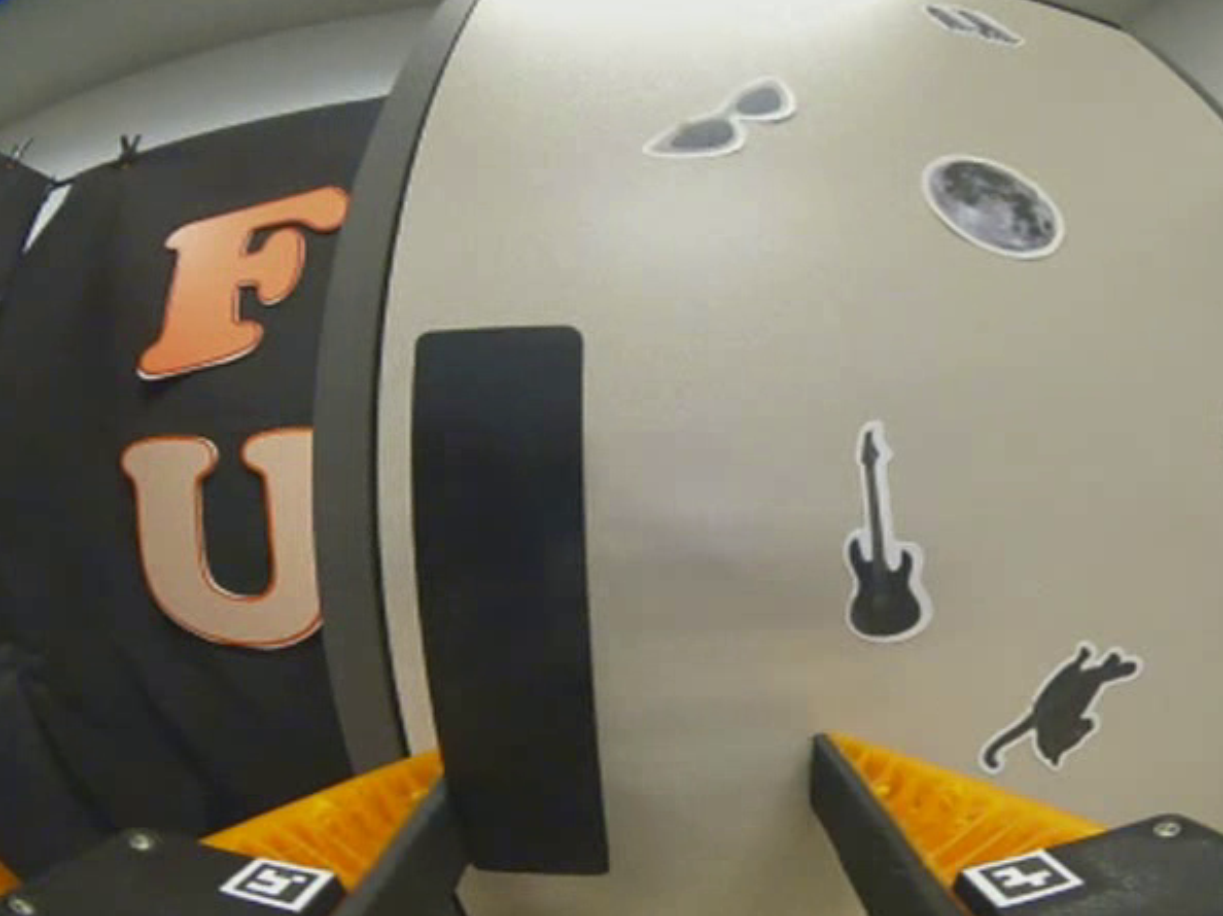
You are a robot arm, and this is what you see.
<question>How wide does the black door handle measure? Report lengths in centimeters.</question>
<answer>approx. 3.3 centimeters</answer>
